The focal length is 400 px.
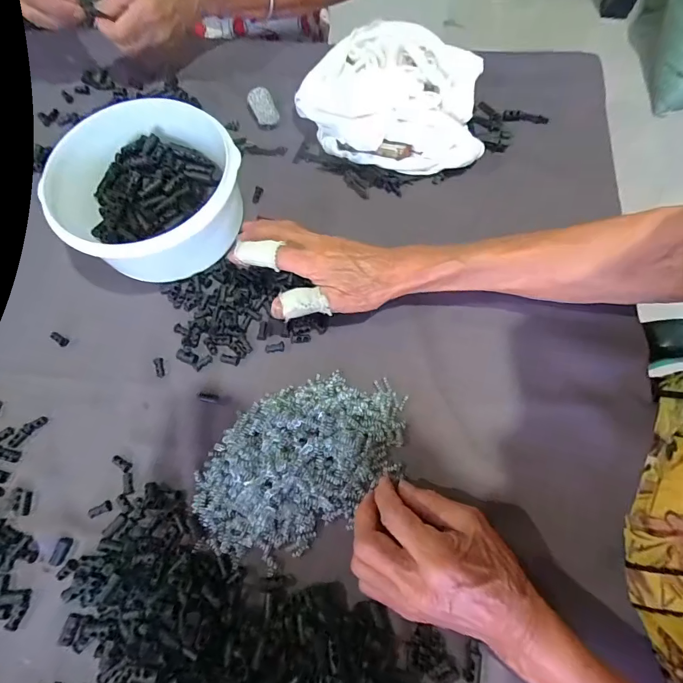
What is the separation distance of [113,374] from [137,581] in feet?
0.572

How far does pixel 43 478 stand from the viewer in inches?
12.96

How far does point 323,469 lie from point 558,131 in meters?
0.428

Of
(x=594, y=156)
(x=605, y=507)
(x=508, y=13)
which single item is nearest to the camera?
(x=605, y=507)

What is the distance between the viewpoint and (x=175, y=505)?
314 millimetres

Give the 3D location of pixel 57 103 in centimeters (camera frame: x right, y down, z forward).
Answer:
(-34.0, -28.5, 47.6)

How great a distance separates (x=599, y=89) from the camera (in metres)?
0.442

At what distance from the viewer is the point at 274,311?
0.320m

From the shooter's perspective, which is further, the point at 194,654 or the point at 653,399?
the point at 653,399

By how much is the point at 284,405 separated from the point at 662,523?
10.93 inches

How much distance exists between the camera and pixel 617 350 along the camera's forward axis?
13.56 inches

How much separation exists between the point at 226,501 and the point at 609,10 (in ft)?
6.668

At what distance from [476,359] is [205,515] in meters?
0.257

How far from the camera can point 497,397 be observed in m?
0.339

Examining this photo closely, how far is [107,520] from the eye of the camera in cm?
31.1

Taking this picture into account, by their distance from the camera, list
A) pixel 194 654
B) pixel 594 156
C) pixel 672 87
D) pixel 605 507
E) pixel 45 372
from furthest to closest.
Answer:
1. pixel 672 87
2. pixel 594 156
3. pixel 45 372
4. pixel 605 507
5. pixel 194 654

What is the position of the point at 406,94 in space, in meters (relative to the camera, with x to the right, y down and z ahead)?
(0.064, -0.242, 0.390)

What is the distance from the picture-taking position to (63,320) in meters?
0.375

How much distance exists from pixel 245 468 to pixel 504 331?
0.822 feet

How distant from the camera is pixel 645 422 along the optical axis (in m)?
0.315

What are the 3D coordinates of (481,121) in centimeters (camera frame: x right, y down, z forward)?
(15.6, -24.5, 44.3)

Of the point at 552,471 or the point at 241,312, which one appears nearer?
the point at 552,471

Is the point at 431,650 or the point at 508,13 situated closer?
the point at 431,650
